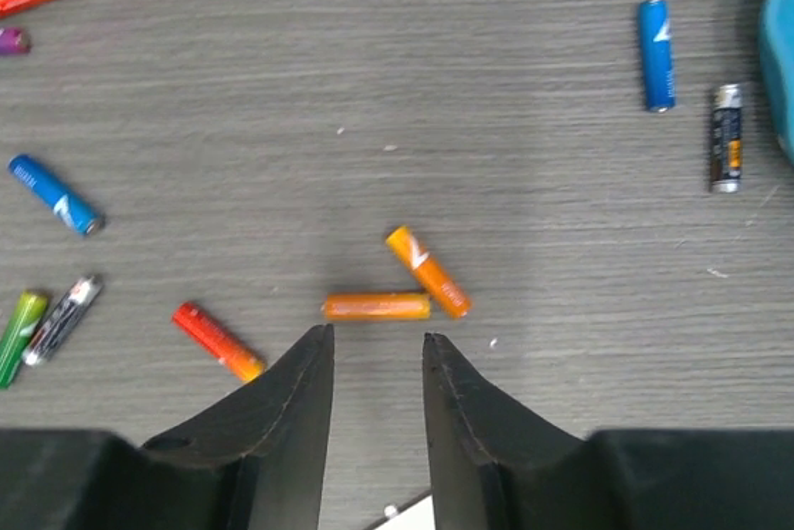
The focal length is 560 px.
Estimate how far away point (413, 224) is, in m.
0.229
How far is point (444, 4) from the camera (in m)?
0.227
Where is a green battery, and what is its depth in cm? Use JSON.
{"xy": [29, 314], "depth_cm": 22.7}
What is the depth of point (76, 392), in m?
0.236
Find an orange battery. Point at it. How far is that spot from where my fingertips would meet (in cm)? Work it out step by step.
Where the fingertips would meet: at (375, 344), depth ≈ 14.9 cm
Orange battery: at (407, 248), depth ≈ 22.0 cm
Forward = object depth − fingertip depth = 22.0 − 14.9 = 7.1 cm
Right of the fingertips ≈ 1.1 cm
Down from the fingertips ≈ -2.9 cm
Total distance = √(forward² + right² + down²) = √(7.1² + 1.1² + (-2.9)²) = 7.7 cm
